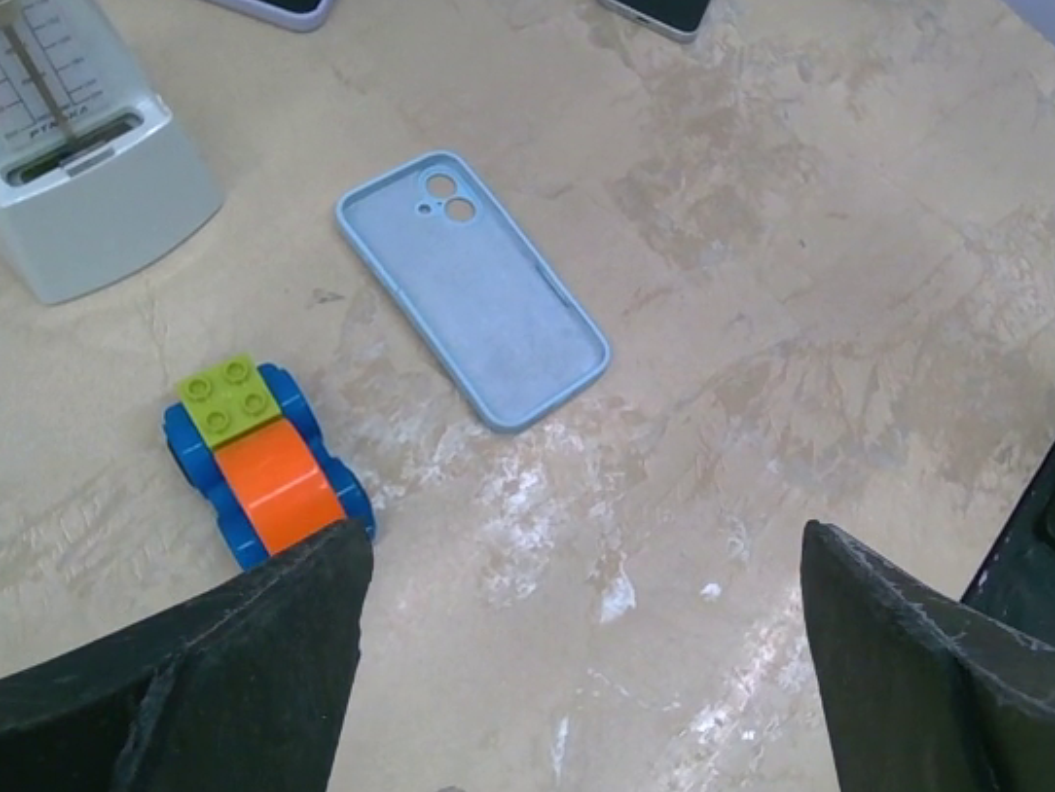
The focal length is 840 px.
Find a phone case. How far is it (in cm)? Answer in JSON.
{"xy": [516, 341], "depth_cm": 42.7}
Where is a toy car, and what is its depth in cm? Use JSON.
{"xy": [242, 425], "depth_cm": 34.1}
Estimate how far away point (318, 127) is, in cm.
44.5
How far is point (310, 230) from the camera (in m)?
0.421
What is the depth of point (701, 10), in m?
0.543
